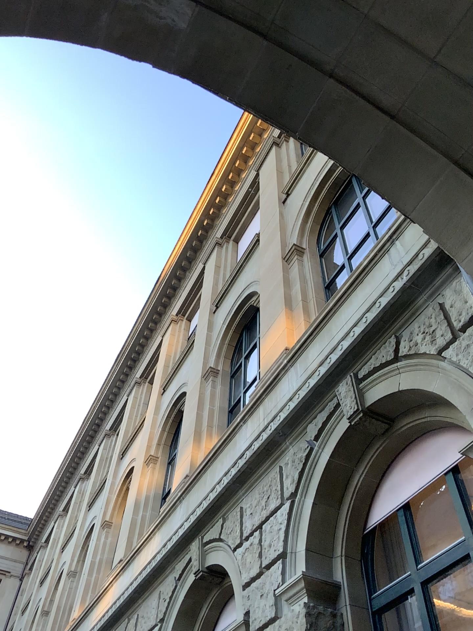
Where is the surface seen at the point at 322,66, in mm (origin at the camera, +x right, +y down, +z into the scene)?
(468, -1303, 2816)

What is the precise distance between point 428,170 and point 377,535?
3.48 m

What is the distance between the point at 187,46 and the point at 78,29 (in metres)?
0.56

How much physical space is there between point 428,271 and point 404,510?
2.06 metres

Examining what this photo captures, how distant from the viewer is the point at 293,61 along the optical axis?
2797mm

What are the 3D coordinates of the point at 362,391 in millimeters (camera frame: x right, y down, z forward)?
(1162, 755, 4816)

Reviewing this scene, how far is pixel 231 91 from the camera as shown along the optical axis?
9.30 ft

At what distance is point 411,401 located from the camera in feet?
14.5

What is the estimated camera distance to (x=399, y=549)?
439cm

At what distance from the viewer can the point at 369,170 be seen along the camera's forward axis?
9.66 ft

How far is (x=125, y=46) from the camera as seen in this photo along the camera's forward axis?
2455 millimetres

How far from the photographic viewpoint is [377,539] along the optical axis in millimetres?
4793

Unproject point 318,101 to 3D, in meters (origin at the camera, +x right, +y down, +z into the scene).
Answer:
(0.45, -1.15, 2.88)

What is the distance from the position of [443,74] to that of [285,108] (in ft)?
2.69

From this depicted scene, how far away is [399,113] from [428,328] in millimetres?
2009

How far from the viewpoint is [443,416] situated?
424cm

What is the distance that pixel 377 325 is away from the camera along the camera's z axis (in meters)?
4.94
